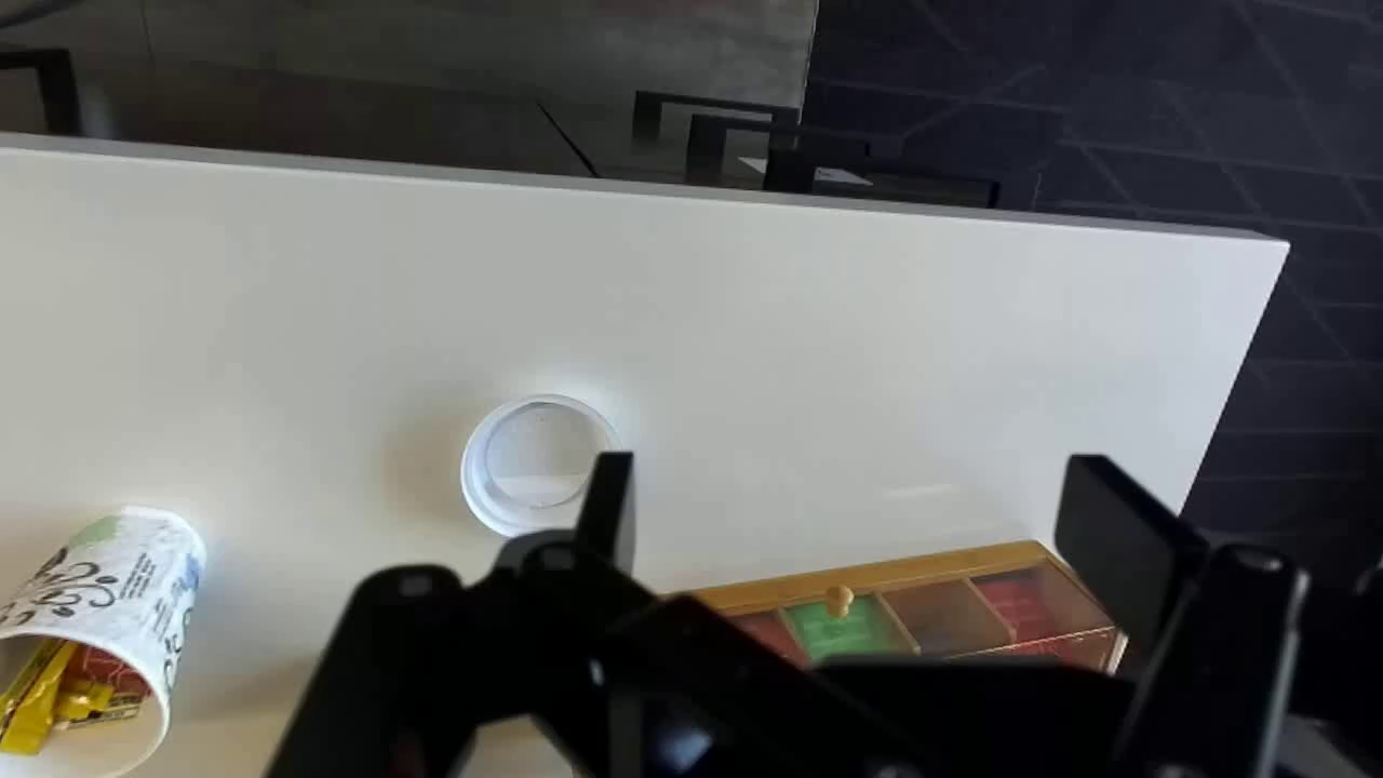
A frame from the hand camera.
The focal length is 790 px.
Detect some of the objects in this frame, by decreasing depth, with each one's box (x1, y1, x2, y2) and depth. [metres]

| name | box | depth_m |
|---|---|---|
| white plastic lid | [460, 394, 619, 537] | 0.464 |
| yellow packet | [54, 694, 146, 730] | 0.371 |
| yellow packet | [54, 678, 115, 721] | 0.369 |
| red packet | [65, 645, 149, 698] | 0.365 |
| yellow packet | [0, 639, 62, 733] | 0.360 |
| white paper cup | [0, 507, 206, 778] | 0.359 |
| yellow packet | [0, 642, 77, 755] | 0.348 |

